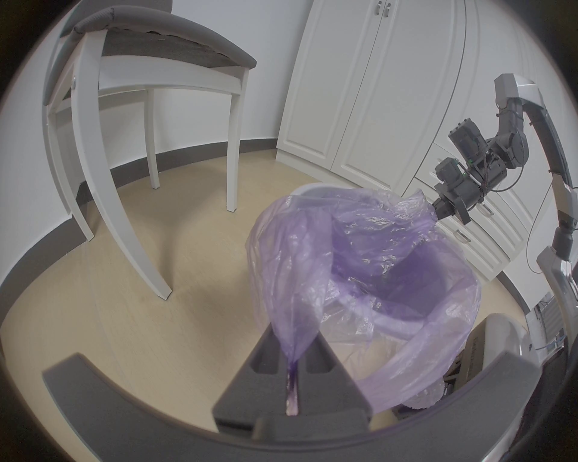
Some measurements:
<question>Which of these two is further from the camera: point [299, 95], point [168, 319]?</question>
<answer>Point [299, 95]</answer>
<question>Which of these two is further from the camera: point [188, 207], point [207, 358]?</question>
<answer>Point [188, 207]</answer>
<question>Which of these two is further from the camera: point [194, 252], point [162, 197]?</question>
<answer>Point [162, 197]</answer>
